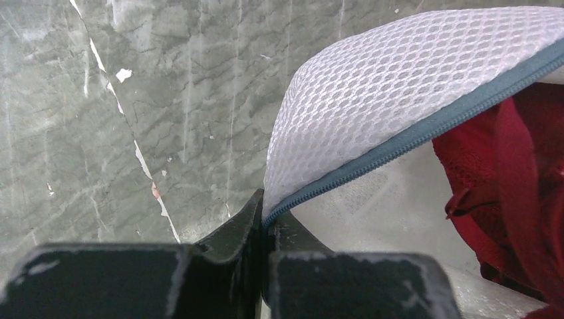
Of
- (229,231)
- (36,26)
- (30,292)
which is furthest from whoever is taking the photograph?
(36,26)

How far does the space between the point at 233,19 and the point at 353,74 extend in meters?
0.114

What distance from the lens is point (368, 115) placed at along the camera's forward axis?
9.1 centimetres

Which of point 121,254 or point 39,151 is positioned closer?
point 121,254

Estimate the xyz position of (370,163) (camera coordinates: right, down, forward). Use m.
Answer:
(0.027, 0.001, 0.087)

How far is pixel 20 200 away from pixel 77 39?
0.299ft

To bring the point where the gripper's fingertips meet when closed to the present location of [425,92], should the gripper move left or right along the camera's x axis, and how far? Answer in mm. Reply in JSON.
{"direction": "right", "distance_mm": 50}

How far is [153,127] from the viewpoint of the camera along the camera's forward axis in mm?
171

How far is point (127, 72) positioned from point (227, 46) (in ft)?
0.198

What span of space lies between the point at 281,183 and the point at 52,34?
14.7cm

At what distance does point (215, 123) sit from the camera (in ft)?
0.602

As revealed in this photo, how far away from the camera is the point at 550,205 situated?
0.273 feet

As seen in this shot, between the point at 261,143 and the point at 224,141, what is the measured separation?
0.083ft

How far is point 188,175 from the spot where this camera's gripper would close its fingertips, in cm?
6.2

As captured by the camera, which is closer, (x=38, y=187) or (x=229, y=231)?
(x=229, y=231)

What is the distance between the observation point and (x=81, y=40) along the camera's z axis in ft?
0.500

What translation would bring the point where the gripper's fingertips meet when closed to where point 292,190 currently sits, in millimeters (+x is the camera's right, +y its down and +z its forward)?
(10, -7, -48)

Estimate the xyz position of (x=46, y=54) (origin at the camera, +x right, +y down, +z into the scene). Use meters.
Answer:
(-0.122, -0.056, 0.148)

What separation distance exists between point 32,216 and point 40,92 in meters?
0.067

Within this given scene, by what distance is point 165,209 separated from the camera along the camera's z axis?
17.9 cm

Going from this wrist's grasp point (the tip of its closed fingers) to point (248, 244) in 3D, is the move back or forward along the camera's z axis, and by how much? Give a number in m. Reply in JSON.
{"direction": "back", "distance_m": 0.071}

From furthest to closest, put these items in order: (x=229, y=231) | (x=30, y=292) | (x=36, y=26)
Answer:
(x=36, y=26) → (x=229, y=231) → (x=30, y=292)

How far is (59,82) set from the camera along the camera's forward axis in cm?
15.1

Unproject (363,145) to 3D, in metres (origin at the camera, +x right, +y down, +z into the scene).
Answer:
(0.026, -0.005, 0.089)

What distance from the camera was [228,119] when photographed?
0.610 feet

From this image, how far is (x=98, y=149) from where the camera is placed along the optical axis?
0.530ft

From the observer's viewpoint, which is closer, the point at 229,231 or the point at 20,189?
the point at 229,231
